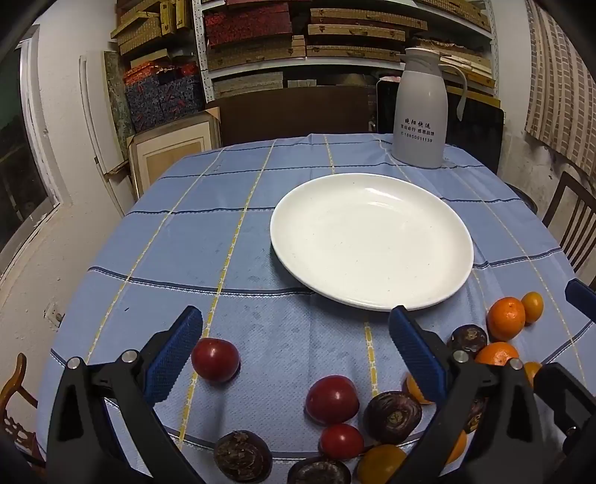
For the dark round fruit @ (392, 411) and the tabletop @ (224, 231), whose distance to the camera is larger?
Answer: The tabletop.
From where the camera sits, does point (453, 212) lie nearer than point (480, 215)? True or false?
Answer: True.
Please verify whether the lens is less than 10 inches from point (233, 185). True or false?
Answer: False.
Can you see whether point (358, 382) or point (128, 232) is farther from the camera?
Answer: Point (128, 232).
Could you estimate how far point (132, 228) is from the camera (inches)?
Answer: Roughly 14.2 inches.
